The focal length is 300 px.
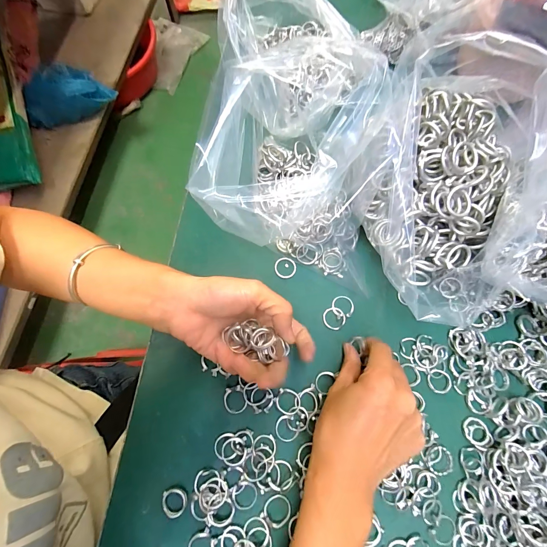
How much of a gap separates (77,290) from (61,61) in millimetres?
1276

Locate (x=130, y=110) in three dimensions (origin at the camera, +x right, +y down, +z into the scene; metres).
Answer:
(-0.577, -0.659, 1.204)

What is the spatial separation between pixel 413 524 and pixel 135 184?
127.5 centimetres

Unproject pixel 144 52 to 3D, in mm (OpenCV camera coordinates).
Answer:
(-467, -801, 1082)

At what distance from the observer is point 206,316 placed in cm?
23.7

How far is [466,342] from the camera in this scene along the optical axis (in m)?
0.28

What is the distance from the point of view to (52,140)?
37.88 inches

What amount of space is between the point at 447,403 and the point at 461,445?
3.6cm

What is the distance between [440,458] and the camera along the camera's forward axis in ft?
0.87

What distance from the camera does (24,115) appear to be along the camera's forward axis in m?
0.90

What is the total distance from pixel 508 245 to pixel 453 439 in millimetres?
178

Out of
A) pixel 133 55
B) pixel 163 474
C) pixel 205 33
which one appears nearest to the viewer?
pixel 163 474

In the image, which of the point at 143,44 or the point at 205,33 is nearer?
the point at 143,44

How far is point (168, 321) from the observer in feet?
0.79

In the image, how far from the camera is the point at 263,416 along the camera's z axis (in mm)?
270

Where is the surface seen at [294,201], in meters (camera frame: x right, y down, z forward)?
(0.022, -0.076, 0.312)

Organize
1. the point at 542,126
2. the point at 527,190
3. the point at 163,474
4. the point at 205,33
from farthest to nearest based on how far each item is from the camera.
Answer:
the point at 205,33, the point at 163,474, the point at 527,190, the point at 542,126

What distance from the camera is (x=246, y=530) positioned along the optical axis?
0.801 ft

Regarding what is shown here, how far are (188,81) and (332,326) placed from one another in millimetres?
1395

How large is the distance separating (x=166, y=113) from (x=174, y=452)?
1339mm

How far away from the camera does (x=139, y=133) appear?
120.2 cm

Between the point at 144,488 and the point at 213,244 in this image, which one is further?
the point at 213,244

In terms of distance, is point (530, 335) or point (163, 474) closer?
point (163, 474)
